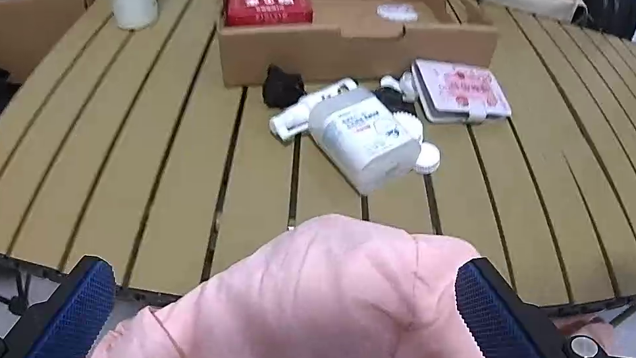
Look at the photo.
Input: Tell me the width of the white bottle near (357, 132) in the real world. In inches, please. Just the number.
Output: 3.3
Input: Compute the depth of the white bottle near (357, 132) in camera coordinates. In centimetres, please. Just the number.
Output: 31.6
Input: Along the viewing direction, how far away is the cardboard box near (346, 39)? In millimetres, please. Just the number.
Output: 387
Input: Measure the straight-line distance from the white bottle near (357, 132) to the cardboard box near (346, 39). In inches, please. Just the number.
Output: 4.6
